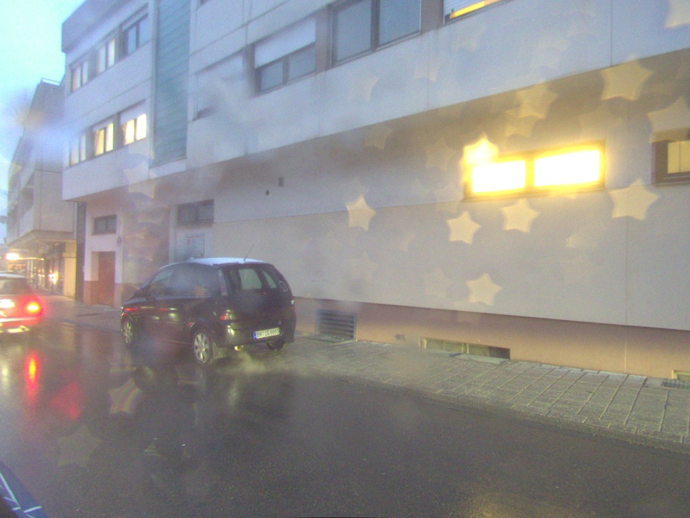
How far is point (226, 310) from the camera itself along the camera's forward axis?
21.0 ft

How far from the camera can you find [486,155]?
7.19 m

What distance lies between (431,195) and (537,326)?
9.09 ft

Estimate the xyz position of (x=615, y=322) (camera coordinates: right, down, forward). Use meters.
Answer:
(3.71, 0.85, 5.97)

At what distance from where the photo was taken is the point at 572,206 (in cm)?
632

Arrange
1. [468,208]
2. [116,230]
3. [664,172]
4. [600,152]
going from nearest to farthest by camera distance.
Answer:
[664,172] → [600,152] → [468,208] → [116,230]

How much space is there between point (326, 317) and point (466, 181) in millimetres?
4030

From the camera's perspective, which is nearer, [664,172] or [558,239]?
[664,172]

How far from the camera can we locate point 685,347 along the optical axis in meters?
5.46

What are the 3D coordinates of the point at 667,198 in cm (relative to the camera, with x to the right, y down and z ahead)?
(418, -76, 563)

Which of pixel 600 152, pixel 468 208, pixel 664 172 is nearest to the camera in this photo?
pixel 664 172

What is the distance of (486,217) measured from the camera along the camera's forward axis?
7.14 metres

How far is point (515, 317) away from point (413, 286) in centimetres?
186

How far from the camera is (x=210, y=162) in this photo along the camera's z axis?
1085 cm

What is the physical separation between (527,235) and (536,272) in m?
0.57

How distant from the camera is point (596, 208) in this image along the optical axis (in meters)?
6.12

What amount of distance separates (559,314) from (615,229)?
4.51ft

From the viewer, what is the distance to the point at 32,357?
8.59 meters

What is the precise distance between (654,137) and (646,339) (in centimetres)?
260

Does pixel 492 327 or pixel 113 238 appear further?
pixel 113 238

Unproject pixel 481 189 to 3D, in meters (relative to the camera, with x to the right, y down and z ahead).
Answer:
(2.28, -1.13, 7.24)

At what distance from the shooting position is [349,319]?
8.91 m

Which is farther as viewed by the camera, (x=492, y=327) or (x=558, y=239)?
(x=492, y=327)
